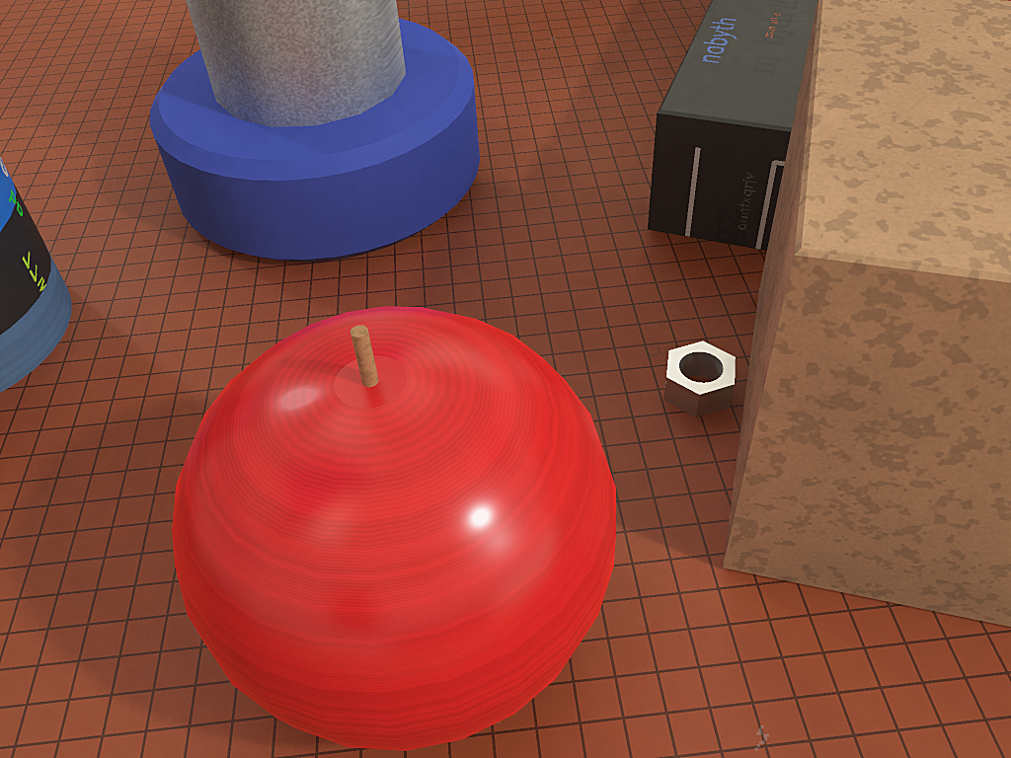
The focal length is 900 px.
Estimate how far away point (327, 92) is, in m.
0.25
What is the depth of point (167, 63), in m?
0.36
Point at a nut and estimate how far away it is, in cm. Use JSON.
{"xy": [703, 366], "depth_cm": 22.6}
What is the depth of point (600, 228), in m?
0.27
